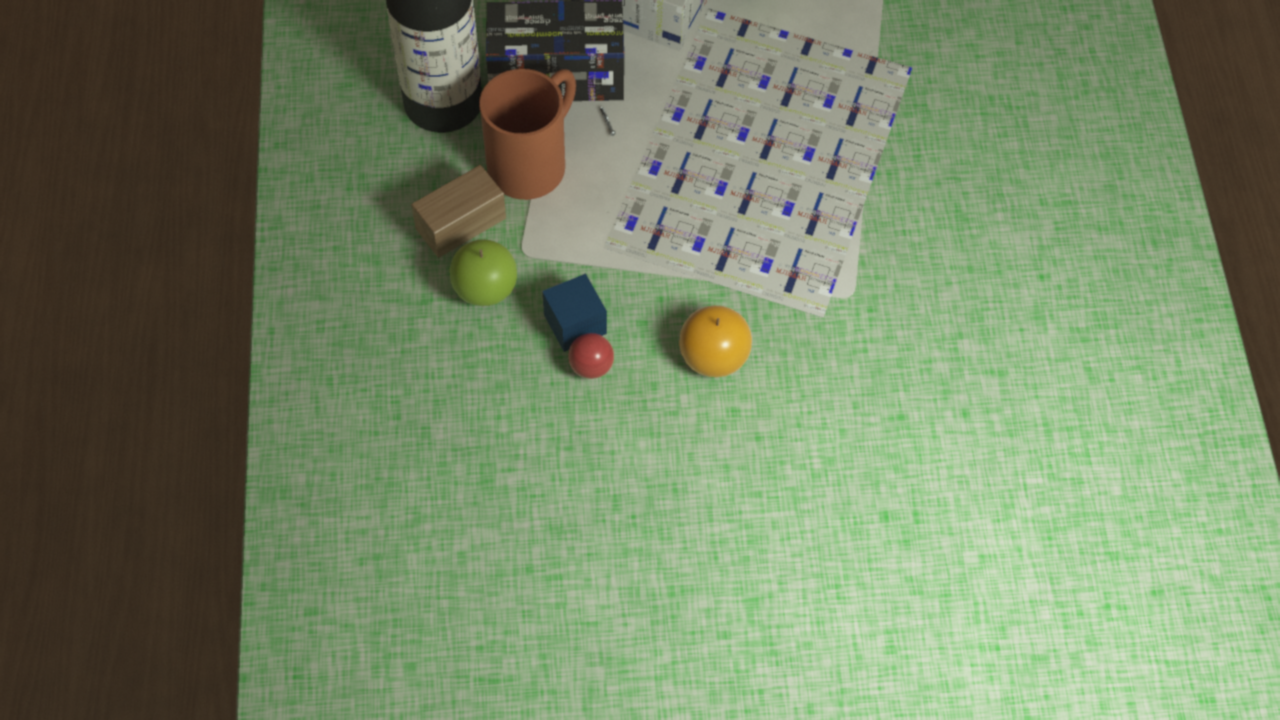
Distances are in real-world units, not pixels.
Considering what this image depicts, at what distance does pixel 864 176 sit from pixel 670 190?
0.183m

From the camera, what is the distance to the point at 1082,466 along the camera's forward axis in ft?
4.954

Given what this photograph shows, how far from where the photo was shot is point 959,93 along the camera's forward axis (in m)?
1.696

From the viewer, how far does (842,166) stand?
5.416ft

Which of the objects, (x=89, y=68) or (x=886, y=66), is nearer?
(x=886, y=66)

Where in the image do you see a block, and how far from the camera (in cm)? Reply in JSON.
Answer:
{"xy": [574, 310], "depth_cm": 152.6}

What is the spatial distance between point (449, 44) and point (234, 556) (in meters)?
0.891

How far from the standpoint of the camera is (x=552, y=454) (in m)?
1.507

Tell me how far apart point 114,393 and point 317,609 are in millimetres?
970

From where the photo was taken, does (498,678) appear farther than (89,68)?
No

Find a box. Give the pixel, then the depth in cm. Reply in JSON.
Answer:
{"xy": [560, 43], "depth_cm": 162.3}

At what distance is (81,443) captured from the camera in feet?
7.418

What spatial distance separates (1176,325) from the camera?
1.578 meters

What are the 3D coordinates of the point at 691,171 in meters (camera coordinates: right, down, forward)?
(0.048, -0.176, 1.645)

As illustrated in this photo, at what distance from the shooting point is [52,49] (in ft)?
8.393

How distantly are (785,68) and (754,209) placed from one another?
0.167 m

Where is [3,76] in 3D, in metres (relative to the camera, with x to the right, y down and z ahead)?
(-0.917, -0.408, 2.534)

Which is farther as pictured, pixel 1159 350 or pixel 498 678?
pixel 1159 350

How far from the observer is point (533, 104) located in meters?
1.614
